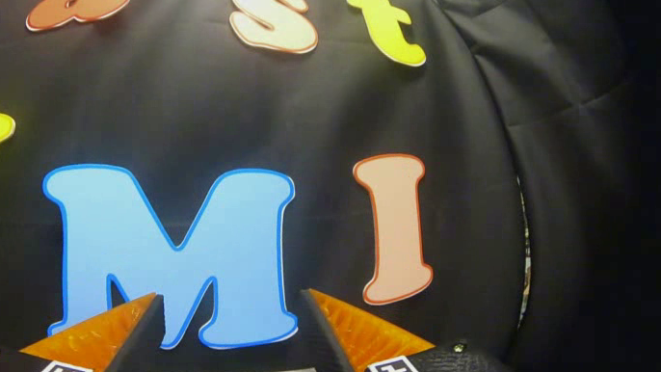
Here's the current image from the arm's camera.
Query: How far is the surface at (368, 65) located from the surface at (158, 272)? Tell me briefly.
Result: About 52.0 cm apart.
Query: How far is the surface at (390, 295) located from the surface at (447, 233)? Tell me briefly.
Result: About 17.6 cm apart.
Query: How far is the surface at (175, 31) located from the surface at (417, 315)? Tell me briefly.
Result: About 68.2 cm apart.
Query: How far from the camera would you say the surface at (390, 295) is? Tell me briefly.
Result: The depth is 47.0 cm.
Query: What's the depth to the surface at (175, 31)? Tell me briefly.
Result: Somewhere near 38.3 cm.
